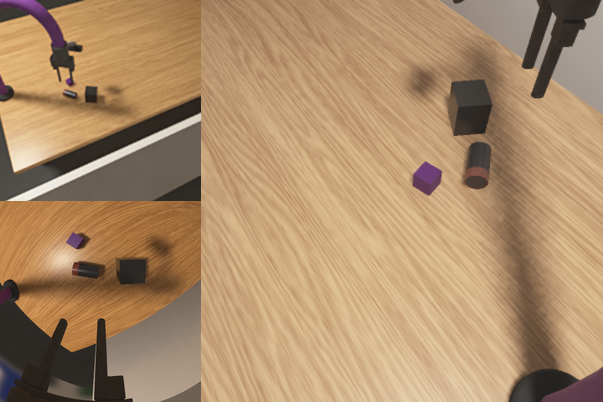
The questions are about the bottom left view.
Which object lies further away from the lens, the block at (130, 270) or the battery at (86, 270)?
battery
Which object lies further away from the lens, the point at (8, 307) or the point at (130, 240)?
point at (8, 307)
Which object lies further away from the lens, the cube at (75, 240) or the point at (197, 346)?
point at (197, 346)
Which object lies further away from the lens, the point at (117, 225) or the point at (168, 286)?
point at (168, 286)
